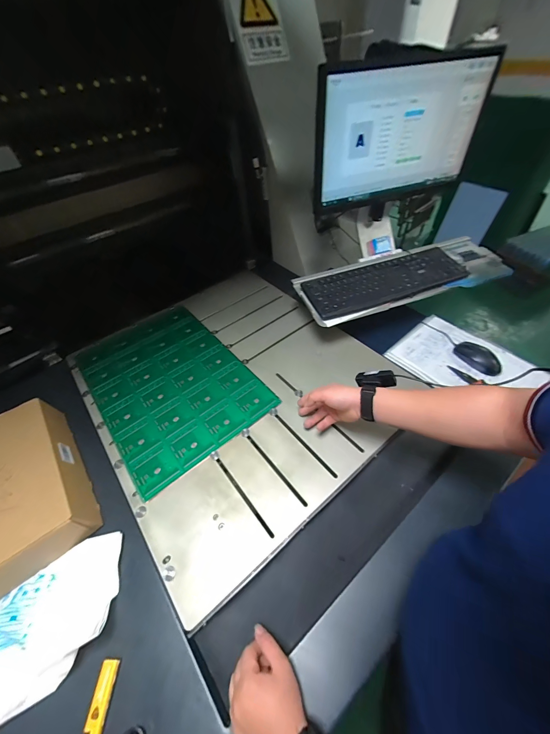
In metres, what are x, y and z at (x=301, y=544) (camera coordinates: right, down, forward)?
(0.044, 0.303, 0.488)

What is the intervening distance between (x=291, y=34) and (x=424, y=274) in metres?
0.85

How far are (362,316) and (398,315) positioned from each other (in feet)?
0.52

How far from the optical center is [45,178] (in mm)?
847

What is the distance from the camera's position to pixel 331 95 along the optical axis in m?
0.57

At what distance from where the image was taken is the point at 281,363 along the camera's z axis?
74.3 cm

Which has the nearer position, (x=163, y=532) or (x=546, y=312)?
(x=163, y=532)

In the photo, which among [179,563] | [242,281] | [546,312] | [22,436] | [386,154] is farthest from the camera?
[546,312]

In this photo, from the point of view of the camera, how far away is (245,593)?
44.6 centimetres

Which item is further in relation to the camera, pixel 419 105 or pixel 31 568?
pixel 419 105

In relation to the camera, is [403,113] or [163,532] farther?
[403,113]

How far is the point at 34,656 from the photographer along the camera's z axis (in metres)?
0.41

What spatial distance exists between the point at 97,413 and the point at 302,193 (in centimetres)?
87.1

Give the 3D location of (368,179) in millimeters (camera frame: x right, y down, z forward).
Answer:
(224, -450, 689)

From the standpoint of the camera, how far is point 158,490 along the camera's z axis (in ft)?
1.82

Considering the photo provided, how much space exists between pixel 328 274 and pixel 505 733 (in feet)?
2.56

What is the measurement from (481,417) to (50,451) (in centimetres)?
73.8

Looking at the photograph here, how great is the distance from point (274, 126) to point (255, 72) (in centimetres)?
14.9

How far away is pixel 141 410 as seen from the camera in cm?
68.0

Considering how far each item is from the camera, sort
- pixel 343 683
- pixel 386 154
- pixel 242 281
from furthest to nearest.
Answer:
pixel 242 281, pixel 386 154, pixel 343 683

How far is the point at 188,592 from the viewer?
1.480ft

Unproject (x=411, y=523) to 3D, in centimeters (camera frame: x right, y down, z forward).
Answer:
(23.7, 27.2, 49.8)

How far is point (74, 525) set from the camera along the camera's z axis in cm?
47.5
